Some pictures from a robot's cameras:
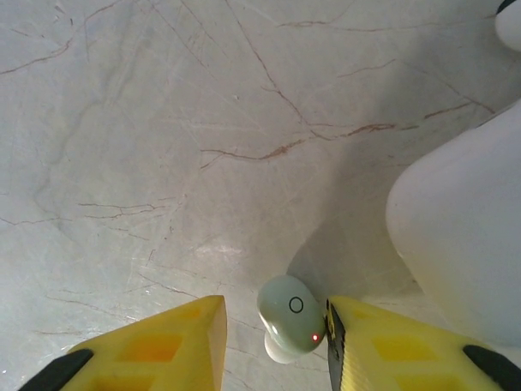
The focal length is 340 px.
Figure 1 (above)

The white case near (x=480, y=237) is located 55 mm from the end effector's fingertips.
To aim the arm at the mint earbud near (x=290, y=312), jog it 4 mm to the right and 1 mm up.
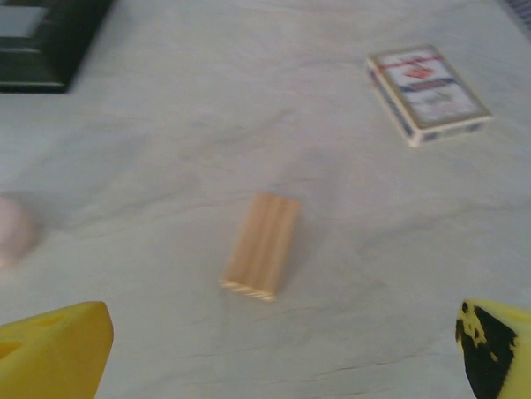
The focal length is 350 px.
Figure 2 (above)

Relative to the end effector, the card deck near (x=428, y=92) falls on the right.
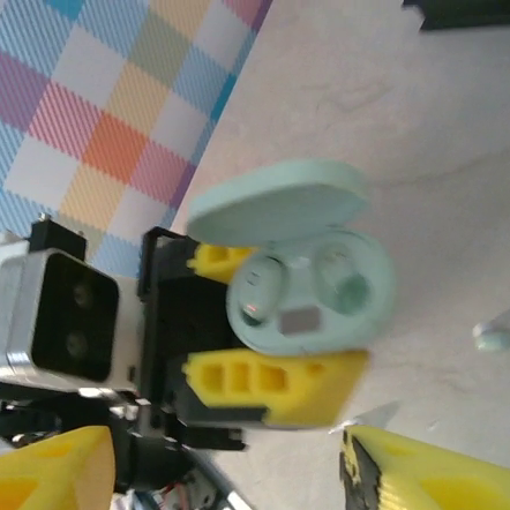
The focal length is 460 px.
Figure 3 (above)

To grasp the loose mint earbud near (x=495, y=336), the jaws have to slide right.
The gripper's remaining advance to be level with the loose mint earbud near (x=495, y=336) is 218 mm.
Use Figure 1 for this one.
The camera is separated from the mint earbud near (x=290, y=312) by 92 mm.
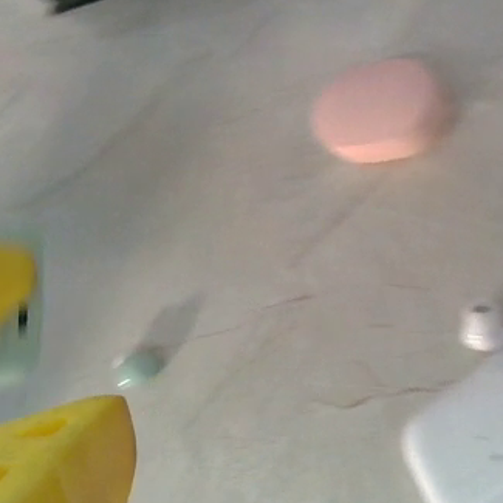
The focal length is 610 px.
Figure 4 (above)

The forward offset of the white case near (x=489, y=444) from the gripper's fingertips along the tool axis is 70 mm.
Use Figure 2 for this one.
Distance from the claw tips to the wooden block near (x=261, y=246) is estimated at 107 mm.
